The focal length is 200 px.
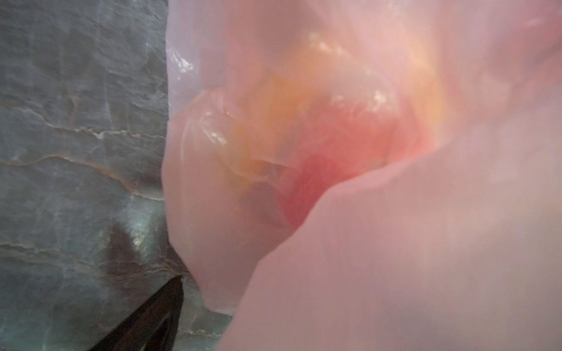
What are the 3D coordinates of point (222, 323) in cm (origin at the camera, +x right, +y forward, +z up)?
(-3.3, 11.8, -8.4)

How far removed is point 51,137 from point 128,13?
0.07m

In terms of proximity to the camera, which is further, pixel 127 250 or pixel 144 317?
pixel 127 250

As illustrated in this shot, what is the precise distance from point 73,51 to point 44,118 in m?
0.03

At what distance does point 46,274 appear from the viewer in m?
0.09

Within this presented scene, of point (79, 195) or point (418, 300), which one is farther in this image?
point (418, 300)

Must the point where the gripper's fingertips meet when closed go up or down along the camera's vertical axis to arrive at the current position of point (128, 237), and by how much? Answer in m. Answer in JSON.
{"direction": "up", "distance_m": 0.020}

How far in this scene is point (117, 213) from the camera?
0.10m

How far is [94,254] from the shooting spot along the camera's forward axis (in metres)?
0.10

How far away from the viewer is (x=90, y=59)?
96 mm

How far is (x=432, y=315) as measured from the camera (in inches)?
6.01

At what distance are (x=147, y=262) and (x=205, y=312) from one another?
0.141 feet

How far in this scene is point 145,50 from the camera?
10.3 cm

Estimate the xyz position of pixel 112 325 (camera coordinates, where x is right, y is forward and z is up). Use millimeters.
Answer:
(-86, 102, -73)

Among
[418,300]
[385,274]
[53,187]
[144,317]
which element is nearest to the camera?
[144,317]

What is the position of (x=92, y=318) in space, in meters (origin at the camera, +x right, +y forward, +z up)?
(-0.094, 0.099, -0.068)

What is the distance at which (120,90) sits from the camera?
0.10 metres

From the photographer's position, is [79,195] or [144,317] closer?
[144,317]

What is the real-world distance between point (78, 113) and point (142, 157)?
3.3 cm

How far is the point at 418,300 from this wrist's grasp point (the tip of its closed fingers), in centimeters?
12.7

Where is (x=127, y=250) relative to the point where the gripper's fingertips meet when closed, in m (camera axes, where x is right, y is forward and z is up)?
(-0.078, 0.009, 0.014)

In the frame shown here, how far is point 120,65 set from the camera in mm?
100

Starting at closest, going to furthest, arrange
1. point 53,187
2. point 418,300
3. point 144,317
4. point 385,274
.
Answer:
1. point 144,317
2. point 53,187
3. point 385,274
4. point 418,300

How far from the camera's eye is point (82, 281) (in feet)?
0.32

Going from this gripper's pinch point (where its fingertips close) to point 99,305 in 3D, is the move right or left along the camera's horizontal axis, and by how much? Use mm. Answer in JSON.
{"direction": "left", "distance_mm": 90}

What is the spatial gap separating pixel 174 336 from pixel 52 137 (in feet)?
0.34

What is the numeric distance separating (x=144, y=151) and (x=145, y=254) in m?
0.05
